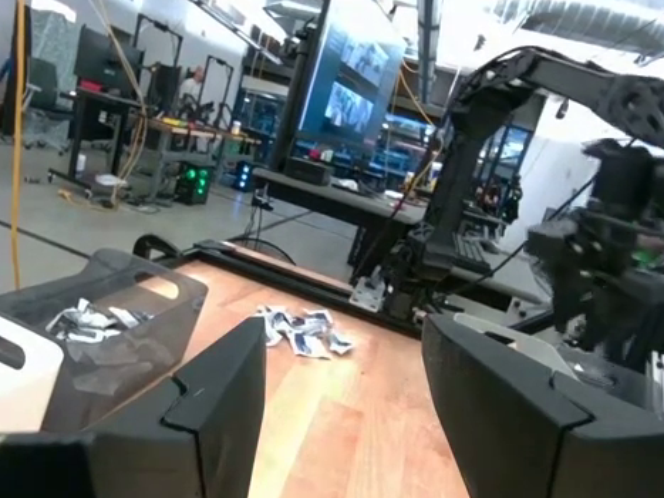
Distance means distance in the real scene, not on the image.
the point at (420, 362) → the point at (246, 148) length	505 cm
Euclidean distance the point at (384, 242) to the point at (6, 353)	85 cm
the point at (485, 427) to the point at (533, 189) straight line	460 cm
